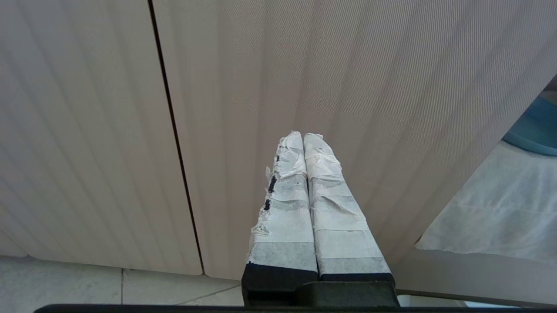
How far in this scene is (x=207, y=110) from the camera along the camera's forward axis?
1.127 ft

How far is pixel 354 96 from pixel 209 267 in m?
0.50

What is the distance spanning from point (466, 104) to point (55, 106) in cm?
49.6

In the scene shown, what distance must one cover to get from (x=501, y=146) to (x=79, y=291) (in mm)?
928

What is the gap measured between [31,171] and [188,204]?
9.70 inches

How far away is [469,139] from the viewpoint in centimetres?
35.6

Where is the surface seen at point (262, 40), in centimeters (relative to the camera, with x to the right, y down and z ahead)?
(-1.7, -12.1, 28.3)

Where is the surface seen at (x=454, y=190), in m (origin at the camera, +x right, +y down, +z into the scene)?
(0.264, 0.045, 0.424)

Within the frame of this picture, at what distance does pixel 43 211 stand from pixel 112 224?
0.12 meters

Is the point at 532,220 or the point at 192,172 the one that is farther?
the point at 532,220

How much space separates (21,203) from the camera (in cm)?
50.4

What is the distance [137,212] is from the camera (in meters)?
0.50

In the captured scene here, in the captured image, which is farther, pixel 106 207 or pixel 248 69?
pixel 106 207

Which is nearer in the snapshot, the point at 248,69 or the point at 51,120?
the point at 248,69

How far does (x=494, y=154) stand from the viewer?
438 millimetres

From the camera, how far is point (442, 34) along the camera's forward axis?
27.2 centimetres

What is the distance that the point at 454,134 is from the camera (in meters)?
0.35

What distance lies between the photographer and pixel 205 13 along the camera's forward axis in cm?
26.8

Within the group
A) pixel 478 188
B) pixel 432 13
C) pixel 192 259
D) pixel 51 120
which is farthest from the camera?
pixel 192 259

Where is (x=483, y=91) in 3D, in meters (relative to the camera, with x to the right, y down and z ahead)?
(0.226, -0.077, 0.310)

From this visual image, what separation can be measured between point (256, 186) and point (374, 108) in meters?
0.21

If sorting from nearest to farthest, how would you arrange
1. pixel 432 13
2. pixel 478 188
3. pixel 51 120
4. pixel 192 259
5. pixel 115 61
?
1. pixel 432 13
2. pixel 115 61
3. pixel 51 120
4. pixel 478 188
5. pixel 192 259

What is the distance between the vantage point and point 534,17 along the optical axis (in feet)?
0.85
